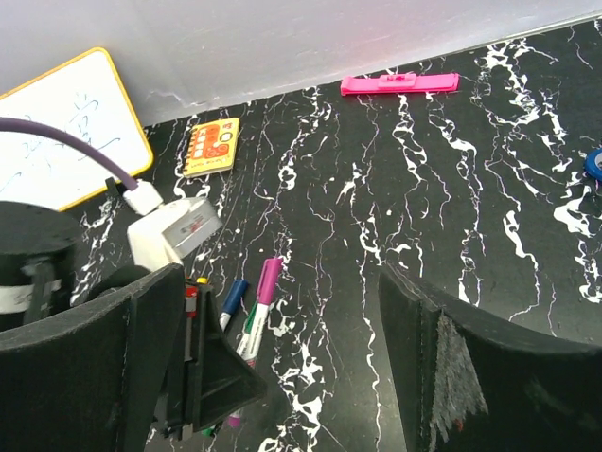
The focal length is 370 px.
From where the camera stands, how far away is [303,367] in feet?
1.17

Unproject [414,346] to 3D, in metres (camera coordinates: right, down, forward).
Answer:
(0.032, 0.034, 0.106)

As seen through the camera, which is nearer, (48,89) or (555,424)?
(555,424)

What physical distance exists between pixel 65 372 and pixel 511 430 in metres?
0.08

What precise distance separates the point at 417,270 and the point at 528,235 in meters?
0.11

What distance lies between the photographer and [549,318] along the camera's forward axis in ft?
1.02

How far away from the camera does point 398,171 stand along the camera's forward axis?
17.51 inches

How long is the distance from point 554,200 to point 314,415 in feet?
1.02

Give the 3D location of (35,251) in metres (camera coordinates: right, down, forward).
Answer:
(-0.114, 0.011, 0.159)

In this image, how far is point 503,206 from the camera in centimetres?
38.0

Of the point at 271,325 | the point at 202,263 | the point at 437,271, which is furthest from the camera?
the point at 202,263

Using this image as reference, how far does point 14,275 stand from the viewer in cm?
15.6

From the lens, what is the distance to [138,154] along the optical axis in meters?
0.56

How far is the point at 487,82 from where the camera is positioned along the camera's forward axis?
475 mm

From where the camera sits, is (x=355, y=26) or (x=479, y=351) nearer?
(x=479, y=351)

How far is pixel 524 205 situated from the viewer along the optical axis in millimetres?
372

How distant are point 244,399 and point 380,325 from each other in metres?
0.14

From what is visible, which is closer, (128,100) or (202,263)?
(202,263)

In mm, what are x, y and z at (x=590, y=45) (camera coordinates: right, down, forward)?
(356, -221, 455)

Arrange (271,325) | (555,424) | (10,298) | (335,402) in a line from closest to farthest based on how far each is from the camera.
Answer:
(555,424), (10,298), (335,402), (271,325)

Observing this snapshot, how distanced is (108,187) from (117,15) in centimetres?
25.0

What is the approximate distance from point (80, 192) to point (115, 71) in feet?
0.64

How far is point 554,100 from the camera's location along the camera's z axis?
42.8 centimetres
